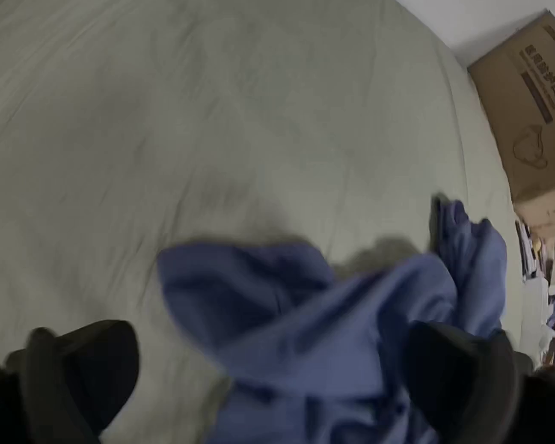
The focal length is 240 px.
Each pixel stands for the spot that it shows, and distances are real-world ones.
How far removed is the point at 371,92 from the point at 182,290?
263mm

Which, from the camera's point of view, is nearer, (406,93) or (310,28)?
(310,28)

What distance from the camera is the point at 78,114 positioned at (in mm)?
110

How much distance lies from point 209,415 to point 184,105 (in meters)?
0.194

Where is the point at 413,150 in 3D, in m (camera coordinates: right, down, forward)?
(0.154, -0.078, 0.241)

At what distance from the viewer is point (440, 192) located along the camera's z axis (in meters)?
0.249

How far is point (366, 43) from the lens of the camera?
10.51 inches

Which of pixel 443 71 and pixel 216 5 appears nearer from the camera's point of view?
pixel 216 5

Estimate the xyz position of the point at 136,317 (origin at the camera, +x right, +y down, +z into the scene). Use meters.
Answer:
(-0.073, 0.051, 0.107)

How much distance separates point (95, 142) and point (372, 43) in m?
0.369

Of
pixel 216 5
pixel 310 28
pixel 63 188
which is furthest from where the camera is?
pixel 310 28

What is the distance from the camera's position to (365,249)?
0.584ft

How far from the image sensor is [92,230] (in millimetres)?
106

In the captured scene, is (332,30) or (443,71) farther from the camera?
(443,71)

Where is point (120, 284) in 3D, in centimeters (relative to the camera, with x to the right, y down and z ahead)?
(-8.2, 3.4, 10.7)

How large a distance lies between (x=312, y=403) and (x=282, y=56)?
27.6 cm

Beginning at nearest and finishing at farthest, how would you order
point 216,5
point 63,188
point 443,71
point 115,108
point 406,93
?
1. point 63,188
2. point 115,108
3. point 216,5
4. point 406,93
5. point 443,71

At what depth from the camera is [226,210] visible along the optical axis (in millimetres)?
140

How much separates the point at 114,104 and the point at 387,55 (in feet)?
1.193

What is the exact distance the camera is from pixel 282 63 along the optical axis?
0.612 ft

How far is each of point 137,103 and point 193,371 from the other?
0.545 ft

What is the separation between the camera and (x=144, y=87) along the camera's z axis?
0.132 meters

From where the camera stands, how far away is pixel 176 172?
0.434 ft
